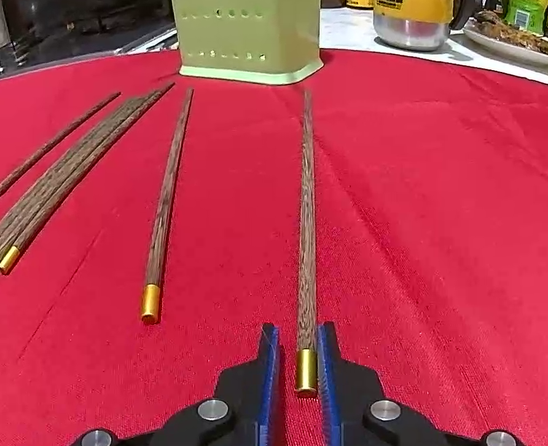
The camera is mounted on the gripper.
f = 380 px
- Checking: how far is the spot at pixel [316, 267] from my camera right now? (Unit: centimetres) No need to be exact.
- about 16 cm
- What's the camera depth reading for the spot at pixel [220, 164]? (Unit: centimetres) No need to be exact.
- about 23 cm
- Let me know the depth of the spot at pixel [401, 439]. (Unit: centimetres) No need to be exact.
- about 6 cm
